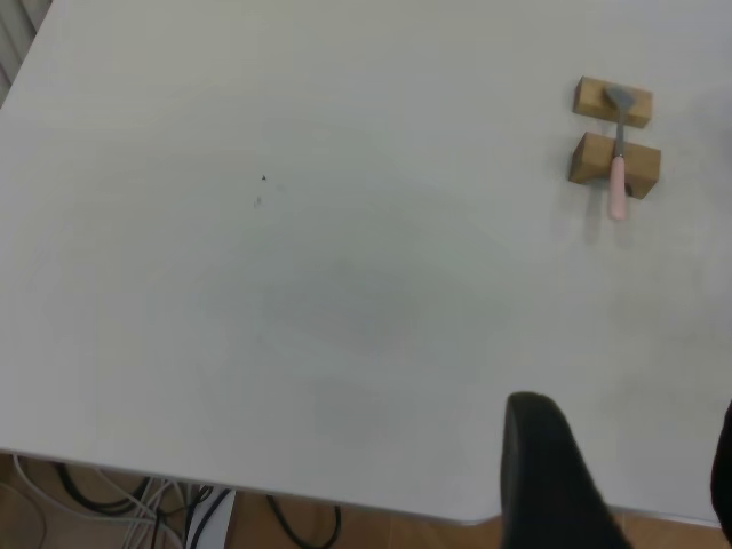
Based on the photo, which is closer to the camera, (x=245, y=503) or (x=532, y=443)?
(x=532, y=443)

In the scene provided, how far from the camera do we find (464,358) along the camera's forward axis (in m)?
0.496

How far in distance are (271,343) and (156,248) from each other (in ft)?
0.373

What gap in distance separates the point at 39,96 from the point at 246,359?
0.283 meters

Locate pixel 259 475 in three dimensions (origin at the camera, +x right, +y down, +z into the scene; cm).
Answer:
(-7.3, 12.4, 45.1)

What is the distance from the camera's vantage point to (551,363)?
500 millimetres

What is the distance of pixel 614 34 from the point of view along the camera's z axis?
646 millimetres

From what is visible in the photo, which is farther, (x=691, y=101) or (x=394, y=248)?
(x=691, y=101)

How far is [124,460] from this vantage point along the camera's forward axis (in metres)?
0.449

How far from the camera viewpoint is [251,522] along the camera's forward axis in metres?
1.272

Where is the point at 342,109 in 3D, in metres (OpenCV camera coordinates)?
(-0.026, -0.145, 0.585)

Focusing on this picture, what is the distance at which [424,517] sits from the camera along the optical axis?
45.1cm

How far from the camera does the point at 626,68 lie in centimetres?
62.9

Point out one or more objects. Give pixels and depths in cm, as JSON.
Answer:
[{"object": "spoon", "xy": [618, 182], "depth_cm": 53.0}]

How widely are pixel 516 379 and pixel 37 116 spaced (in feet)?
1.384

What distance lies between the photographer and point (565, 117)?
0.599m

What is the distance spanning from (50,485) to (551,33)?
116.0 cm

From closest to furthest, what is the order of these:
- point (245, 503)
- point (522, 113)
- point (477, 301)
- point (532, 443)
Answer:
1. point (532, 443)
2. point (477, 301)
3. point (522, 113)
4. point (245, 503)
